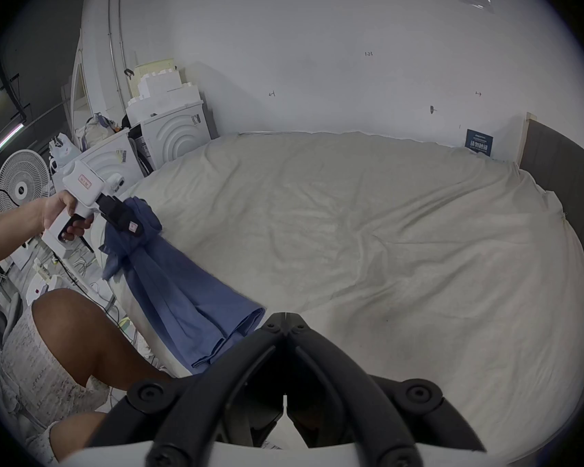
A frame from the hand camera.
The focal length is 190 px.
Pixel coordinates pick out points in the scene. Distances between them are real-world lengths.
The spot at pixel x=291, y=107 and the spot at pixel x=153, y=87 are 38.8 in apart.
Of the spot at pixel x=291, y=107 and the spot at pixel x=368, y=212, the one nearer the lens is the spot at pixel x=368, y=212.
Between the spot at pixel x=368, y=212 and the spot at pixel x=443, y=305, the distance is 9.0 in.
